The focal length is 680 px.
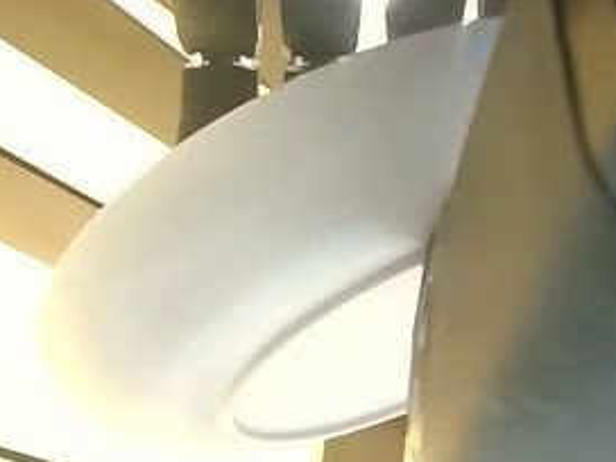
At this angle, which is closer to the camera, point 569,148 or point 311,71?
point 569,148

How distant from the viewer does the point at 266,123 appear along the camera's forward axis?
11.1 cm

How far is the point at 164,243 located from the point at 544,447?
0.069m

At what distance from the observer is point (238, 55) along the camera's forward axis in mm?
132

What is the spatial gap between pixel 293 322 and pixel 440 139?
0.152ft

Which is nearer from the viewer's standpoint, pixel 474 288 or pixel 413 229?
pixel 474 288

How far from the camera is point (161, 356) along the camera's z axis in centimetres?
13.1

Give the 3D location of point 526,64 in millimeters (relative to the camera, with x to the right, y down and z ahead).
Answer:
(19, -14, 57)

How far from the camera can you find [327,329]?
6.72 inches

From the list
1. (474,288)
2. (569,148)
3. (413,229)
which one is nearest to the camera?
(569,148)

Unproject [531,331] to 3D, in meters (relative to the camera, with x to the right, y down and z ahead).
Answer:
(0.022, 0.010, 0.069)

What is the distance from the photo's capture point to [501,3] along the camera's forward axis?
0.100 metres

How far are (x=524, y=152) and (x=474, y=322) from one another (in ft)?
0.084

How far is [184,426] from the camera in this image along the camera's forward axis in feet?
0.472

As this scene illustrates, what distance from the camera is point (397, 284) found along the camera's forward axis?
0.162 metres

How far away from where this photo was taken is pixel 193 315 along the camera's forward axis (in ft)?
0.416

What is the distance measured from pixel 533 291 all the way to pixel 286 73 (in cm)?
7.5

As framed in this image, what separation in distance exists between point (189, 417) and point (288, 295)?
0.036 m

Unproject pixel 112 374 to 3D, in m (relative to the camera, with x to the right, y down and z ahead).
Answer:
(-0.034, 0.025, 0.135)

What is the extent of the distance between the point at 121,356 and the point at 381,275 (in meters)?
0.051

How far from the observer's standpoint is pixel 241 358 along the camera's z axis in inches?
5.21

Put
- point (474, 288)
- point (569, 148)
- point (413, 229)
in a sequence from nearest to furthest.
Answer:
point (569, 148)
point (474, 288)
point (413, 229)
